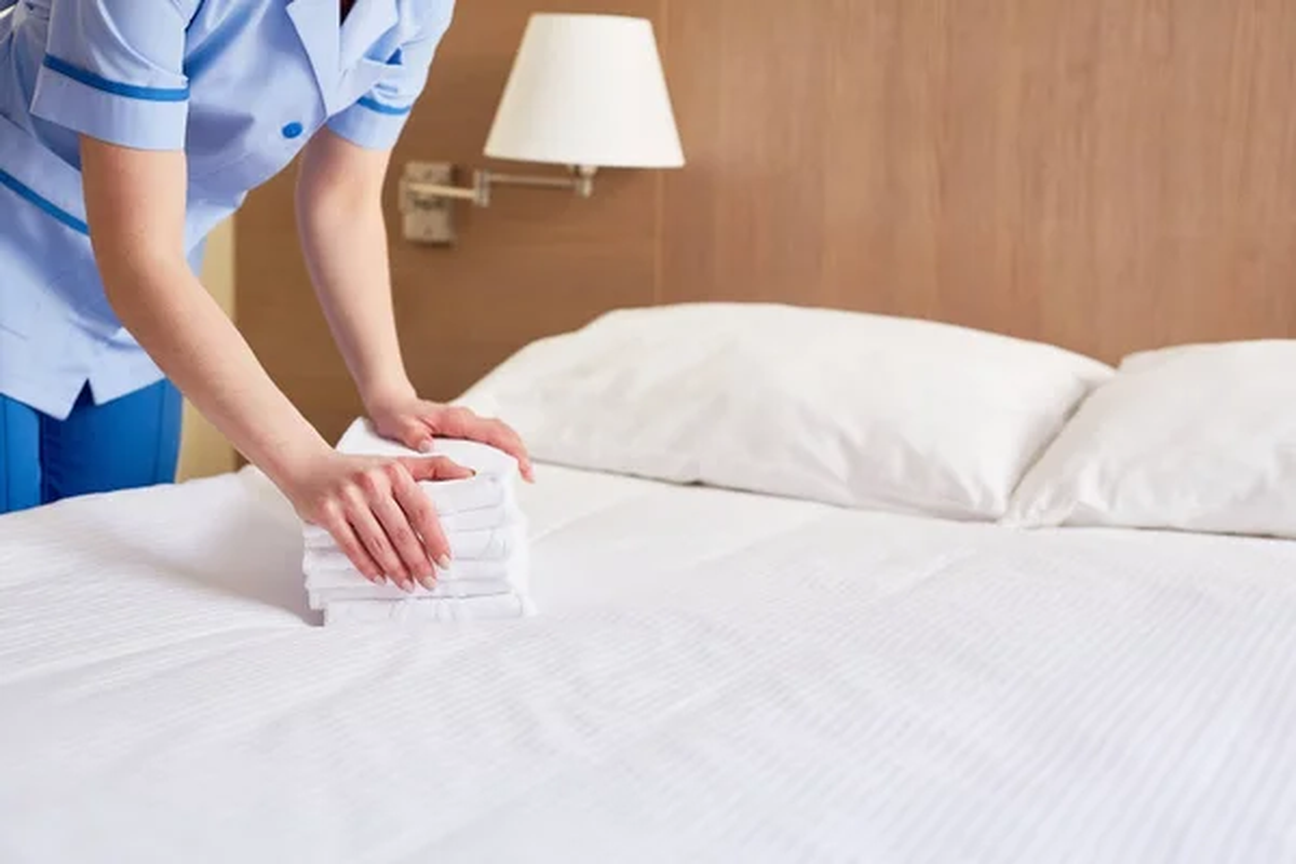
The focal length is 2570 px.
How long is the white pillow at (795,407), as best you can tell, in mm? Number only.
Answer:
654
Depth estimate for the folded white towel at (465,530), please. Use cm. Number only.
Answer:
216.1
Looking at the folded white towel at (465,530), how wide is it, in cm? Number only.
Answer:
18.5
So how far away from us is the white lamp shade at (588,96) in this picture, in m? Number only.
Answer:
3.140
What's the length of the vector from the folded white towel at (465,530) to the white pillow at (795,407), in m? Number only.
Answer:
0.678
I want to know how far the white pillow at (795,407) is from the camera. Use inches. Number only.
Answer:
108.4
